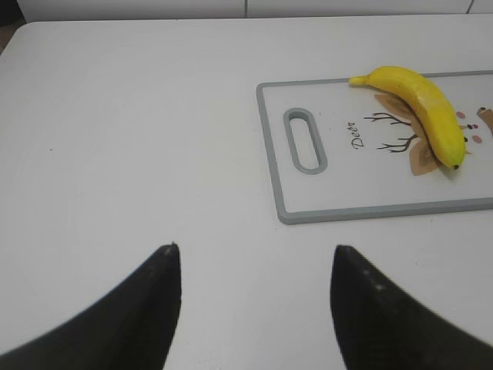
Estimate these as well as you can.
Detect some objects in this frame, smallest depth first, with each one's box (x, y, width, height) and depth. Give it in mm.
white cutting board: [257, 72, 236, 152]; 434 mm
yellow banana: [350, 66, 116, 103]; 445 mm

